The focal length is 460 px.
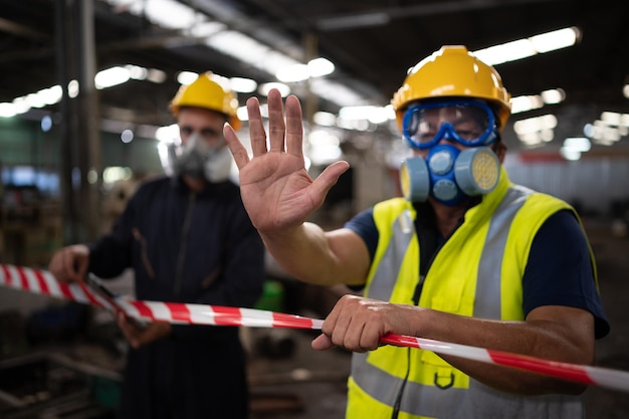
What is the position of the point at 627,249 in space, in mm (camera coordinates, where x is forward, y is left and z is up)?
(13820, -9343, -1200)

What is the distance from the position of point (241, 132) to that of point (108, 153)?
7.12 metres

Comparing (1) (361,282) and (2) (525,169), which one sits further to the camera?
(2) (525,169)

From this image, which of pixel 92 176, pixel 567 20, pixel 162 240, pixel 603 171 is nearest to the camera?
pixel 162 240

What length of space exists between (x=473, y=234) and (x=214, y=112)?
1790 mm

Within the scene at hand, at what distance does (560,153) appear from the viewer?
22438 mm

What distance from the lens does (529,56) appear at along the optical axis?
10961 mm

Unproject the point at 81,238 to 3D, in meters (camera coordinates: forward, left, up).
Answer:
(5.79, 2.91, -0.36)

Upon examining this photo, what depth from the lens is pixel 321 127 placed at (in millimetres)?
20188

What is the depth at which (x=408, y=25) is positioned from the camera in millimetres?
9461

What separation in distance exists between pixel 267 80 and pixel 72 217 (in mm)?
7433

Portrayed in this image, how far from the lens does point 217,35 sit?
847 centimetres

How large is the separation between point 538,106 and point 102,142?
1985cm

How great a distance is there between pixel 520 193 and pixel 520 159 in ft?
70.5

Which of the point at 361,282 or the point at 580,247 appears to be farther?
the point at 361,282

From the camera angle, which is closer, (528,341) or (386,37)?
(528,341)

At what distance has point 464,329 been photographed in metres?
1.24

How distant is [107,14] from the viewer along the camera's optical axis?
7.65 meters

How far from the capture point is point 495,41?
32.3ft

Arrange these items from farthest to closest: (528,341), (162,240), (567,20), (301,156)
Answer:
(567,20), (162,240), (301,156), (528,341)

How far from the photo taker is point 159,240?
2.57m

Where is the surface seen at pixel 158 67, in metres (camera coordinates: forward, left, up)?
(10.57, 3.57, 3.23)

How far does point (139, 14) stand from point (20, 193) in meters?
3.63
